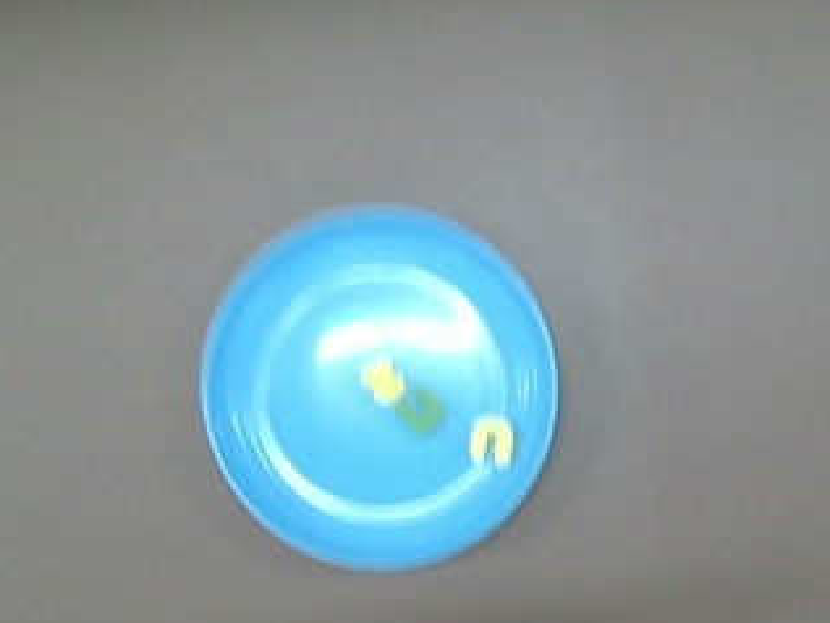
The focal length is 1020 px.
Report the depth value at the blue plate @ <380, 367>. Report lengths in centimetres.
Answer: 57.5 cm
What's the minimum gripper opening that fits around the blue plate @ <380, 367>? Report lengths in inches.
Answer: 7.7 in
